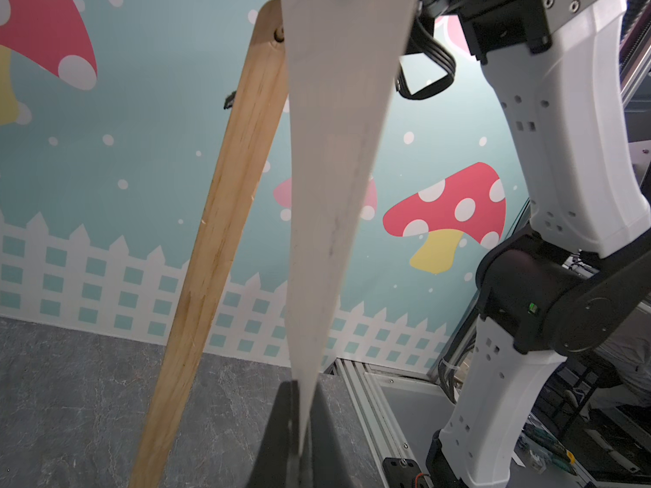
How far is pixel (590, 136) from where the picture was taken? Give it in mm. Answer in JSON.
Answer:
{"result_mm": 222}
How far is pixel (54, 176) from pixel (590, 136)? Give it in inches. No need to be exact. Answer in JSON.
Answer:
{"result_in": 25}
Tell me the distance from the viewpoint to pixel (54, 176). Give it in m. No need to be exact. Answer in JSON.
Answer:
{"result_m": 0.40}
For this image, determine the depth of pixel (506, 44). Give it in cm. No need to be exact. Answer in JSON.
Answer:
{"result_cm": 21}
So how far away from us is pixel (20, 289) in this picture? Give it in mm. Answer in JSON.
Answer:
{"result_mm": 446}
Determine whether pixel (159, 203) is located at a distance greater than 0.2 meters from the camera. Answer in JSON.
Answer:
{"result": true}
